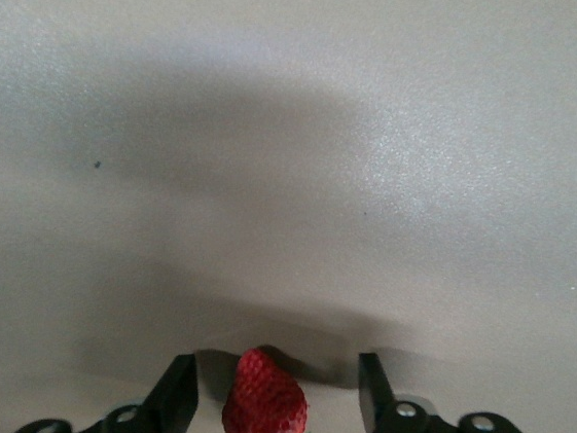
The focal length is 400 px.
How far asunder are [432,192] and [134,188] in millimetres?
107

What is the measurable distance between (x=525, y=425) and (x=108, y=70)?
211 mm

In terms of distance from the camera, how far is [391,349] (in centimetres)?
15.4

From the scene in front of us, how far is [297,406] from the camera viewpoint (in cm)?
13.5

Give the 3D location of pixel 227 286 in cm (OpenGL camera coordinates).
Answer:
(-2.3, -2.6, -15.0)

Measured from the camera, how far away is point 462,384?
156 millimetres

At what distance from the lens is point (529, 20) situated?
0.425 ft

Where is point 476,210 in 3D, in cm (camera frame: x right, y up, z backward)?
(6.9, 0.2, -14.2)

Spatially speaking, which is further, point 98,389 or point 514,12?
point 98,389

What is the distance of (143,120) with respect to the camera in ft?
0.46

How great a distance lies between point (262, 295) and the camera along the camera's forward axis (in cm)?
15.1

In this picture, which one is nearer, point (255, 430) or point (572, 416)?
point (255, 430)

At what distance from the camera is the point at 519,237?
0.471 ft

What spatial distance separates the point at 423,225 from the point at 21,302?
0.15 m

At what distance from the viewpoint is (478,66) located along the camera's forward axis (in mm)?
133

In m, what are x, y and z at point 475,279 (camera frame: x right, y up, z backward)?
(0.071, -0.024, -0.147)

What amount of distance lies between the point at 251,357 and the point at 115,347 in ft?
0.18

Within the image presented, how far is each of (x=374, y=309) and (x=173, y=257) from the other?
0.257 ft

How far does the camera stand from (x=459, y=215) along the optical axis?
143 millimetres

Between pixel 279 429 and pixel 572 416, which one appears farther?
pixel 572 416

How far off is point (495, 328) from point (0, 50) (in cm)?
20.3
